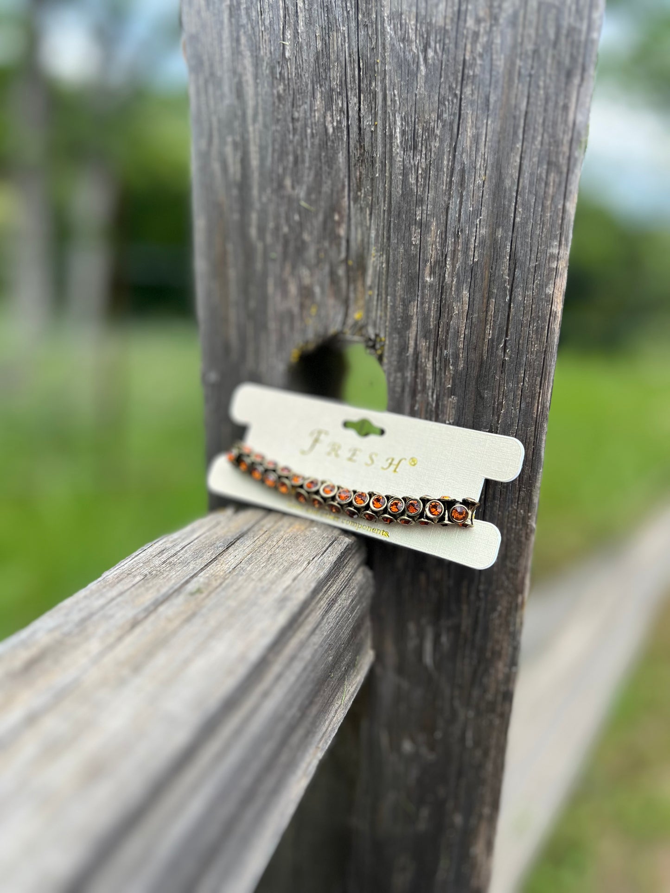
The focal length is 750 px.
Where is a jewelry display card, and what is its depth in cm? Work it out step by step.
Position in the image: (371, 467)
Edges: (231, 416), (513, 478)
Size in pixels = sqrt((513 - 231)^2 + (478 - 416)^2) = 289 px
True size: about 8.6 cm
Depth = focal length * true size / size in pixels = 750 * 8.6 / 289 = 22.3 cm
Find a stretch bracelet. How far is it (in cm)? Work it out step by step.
Position in the image: (351, 496)
Edges: (228, 458), (471, 522)
Size in pixels = sqrt((471 - 228)^2 + (522 - 458)^2) = 251 px
True size: about 7.3 cm
Depth = focal length * true size / size in pixels = 750 * 7.3 / 251 = 21.8 cm
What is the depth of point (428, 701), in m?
0.25
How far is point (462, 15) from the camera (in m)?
0.19
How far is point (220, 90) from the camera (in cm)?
23.2
